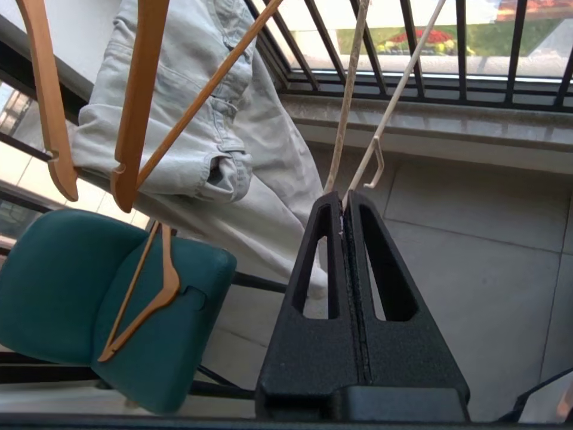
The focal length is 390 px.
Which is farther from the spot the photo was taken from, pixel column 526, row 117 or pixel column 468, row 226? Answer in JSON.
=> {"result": "pixel column 468, row 226"}
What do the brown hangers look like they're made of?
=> Wood
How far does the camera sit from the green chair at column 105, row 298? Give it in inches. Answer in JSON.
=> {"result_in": 45.5}
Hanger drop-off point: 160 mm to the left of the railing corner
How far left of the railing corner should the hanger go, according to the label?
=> The label says it should go 160 mm to the left of the railing corner.
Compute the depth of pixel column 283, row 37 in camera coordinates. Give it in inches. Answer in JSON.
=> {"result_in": 49.1}
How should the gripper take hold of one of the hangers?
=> Grip it gently along one of its arms and lift slowly so it doesn't snag on anything nearby.
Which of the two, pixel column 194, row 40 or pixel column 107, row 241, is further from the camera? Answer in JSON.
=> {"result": "pixel column 107, row 241"}
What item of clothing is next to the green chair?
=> A pair of pale grey pants is next to the green chair.
